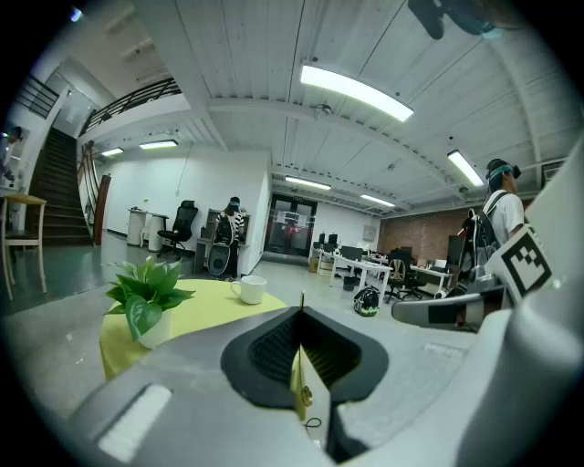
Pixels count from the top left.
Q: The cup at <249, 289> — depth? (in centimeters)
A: about 46.4 centimeters
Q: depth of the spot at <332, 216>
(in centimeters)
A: about 468.6 centimeters
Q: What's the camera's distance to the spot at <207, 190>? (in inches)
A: about 97.6 inches
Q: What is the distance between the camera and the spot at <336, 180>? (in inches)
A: about 136.3 inches
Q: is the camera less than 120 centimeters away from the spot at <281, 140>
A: no
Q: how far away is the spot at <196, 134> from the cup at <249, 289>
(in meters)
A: about 3.483 meters
